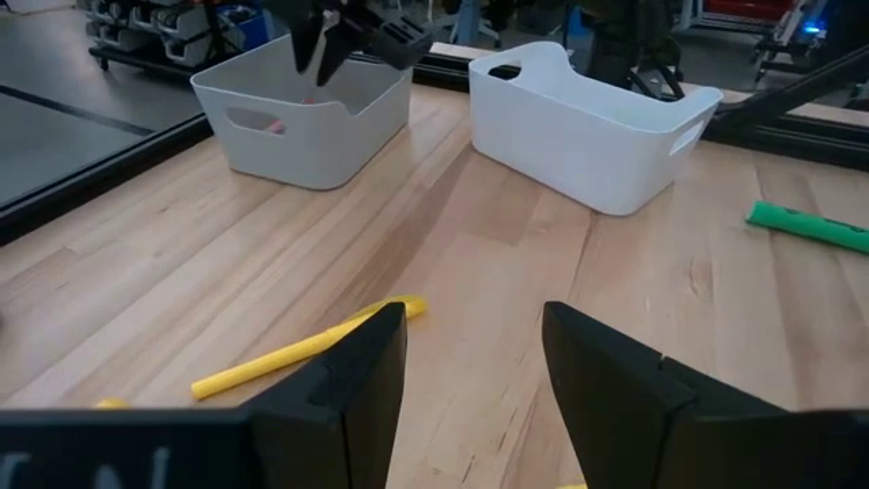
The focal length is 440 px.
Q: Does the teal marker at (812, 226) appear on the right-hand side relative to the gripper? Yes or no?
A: Yes.
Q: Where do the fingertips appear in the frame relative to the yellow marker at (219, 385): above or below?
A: Above.
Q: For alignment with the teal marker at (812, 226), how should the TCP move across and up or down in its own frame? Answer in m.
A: 0.288 meters to the right, 0.046 meters down.
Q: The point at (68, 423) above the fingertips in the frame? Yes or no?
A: No.
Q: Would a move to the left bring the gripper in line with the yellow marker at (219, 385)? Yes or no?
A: Yes.
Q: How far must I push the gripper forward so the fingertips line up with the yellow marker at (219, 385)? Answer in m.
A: 0.098 meters.
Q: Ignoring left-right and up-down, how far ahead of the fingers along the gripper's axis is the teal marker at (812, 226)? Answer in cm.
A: 23.8 centimeters.
